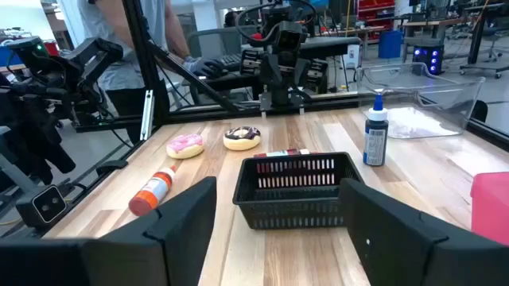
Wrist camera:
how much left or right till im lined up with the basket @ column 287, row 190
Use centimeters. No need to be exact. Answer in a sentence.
Lining my fingers up with the basket @ column 287, row 190 takes a sideways move of 4 cm to the right.

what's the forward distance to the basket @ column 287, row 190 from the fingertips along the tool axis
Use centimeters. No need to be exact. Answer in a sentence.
The approach-axis offset between the TCP and the basket @ column 287, row 190 is 25 cm.

